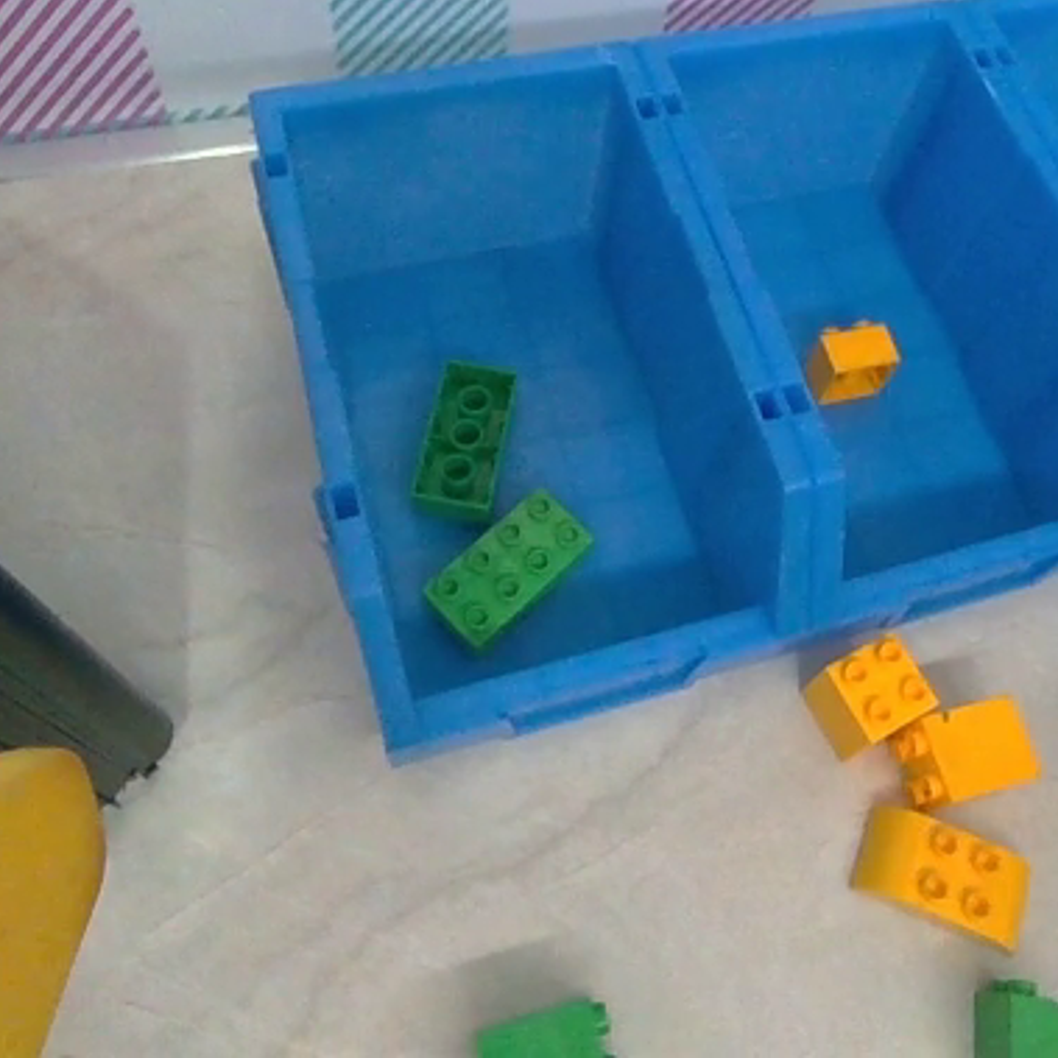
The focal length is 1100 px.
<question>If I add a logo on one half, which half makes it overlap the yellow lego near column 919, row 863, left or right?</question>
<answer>Right.</answer>
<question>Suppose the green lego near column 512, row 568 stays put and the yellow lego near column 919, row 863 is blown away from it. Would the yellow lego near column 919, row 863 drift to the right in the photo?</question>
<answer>Yes.</answer>
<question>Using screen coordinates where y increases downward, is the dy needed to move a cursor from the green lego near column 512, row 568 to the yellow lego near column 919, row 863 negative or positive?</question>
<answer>Positive.</answer>
